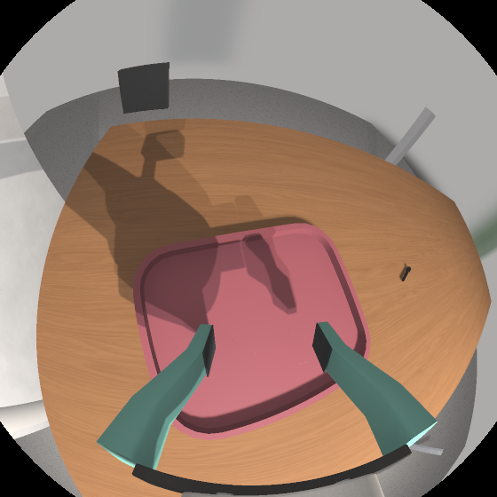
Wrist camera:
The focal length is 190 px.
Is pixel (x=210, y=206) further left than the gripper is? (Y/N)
Y
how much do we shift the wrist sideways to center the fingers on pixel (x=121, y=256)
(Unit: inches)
5.3 inches to the left
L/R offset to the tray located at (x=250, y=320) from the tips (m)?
0.011 meters to the left
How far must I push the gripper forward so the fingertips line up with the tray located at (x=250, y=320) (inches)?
about 1.0 inches
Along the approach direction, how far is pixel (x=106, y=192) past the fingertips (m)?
about 0.074 meters
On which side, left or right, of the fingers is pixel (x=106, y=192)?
left
